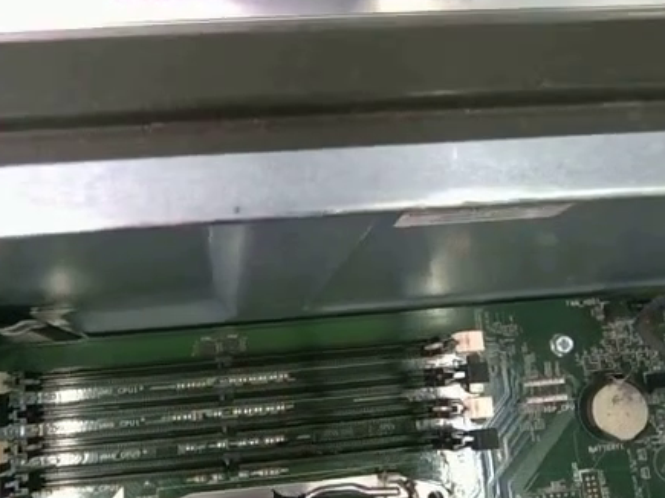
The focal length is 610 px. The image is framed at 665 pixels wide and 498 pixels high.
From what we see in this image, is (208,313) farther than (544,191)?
Yes

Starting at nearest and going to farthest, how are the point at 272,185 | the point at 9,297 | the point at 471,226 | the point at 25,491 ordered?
the point at 272,185 → the point at 471,226 → the point at 9,297 → the point at 25,491

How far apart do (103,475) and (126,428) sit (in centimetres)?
1.7

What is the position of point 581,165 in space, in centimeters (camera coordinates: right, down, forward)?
(2.5, -0.8, 6.4)

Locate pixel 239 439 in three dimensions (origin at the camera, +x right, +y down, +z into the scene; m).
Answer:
(-0.031, 0.062, 0.193)

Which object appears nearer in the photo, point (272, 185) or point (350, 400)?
point (272, 185)

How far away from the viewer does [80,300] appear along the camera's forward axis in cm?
15.8

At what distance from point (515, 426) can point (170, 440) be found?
0.386 feet

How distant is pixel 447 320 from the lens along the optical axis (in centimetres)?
21.4

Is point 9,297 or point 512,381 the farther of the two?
point 512,381

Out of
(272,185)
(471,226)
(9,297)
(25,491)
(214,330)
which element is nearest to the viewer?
(272,185)

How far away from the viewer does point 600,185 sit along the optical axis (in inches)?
2.52

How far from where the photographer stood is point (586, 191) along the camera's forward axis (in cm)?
6.4

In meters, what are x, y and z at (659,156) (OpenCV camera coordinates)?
(0.033, -0.009, 0.066)

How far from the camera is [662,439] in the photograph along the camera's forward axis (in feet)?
0.722

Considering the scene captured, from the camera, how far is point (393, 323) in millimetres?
210

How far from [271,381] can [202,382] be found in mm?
23

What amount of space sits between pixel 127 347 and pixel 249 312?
0.149ft

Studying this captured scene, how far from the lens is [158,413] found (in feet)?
0.626

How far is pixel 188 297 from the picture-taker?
0.530ft

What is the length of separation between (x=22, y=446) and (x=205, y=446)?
0.057 m

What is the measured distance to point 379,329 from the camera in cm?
20.9

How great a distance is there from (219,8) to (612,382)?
210 millimetres
